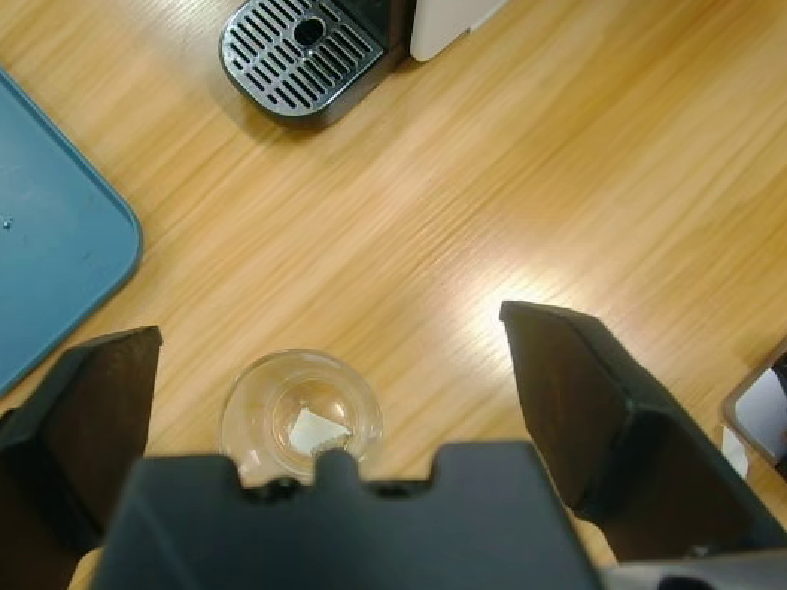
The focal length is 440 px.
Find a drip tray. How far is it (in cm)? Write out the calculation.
Location: (297, 51)
Opposite edges: (246, 4), (339, 96)
Span in the image = sqrt((339 - 246)**2 + (96 - 4)**2) = 131 px
True span ~ 8.0 cm
Depth = focal length * true span / span in the image = 440 * 8.0 / 131 = 26.9 cm
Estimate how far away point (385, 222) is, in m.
0.27
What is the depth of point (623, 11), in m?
0.28
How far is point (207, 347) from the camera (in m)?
0.27
